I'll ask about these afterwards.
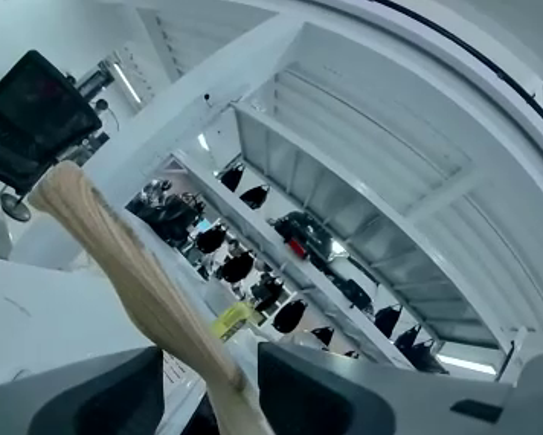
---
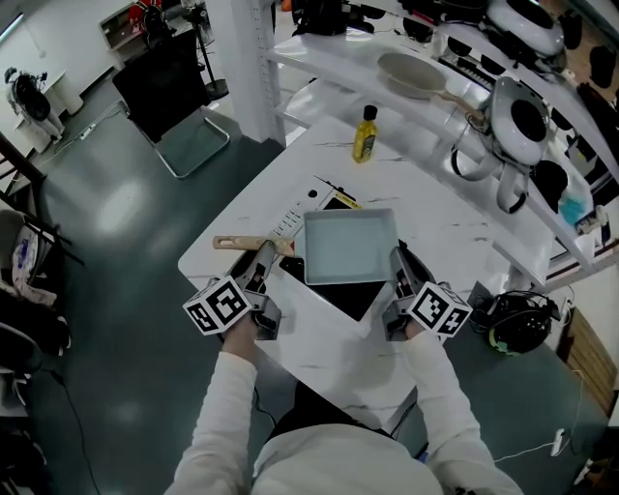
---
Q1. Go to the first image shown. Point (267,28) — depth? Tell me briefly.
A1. Roughly 1.32 m from the viewpoint.

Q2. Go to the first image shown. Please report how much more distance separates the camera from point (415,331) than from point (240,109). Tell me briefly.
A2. 0.21 m more distance.

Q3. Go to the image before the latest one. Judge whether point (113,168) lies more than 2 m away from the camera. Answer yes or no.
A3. No

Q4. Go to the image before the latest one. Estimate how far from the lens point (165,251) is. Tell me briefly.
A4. Roughly 1.11 m from the viewpoint.

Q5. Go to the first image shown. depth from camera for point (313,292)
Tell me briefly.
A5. Depth: 1.32 m.

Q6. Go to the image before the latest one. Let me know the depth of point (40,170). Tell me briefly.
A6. Point (40,170) sits about 0.81 m away.

